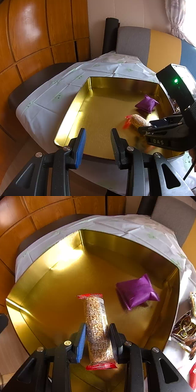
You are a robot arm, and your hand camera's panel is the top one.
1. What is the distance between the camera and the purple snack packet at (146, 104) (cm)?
~24.3 centimetres
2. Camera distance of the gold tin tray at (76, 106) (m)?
~0.257 metres
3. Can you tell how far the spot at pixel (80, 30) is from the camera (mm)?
~1006 millimetres
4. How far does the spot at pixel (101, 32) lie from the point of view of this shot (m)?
~1.141 metres
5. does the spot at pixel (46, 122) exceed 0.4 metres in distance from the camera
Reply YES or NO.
NO
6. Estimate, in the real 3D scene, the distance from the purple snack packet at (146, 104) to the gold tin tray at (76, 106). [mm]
~202 millimetres
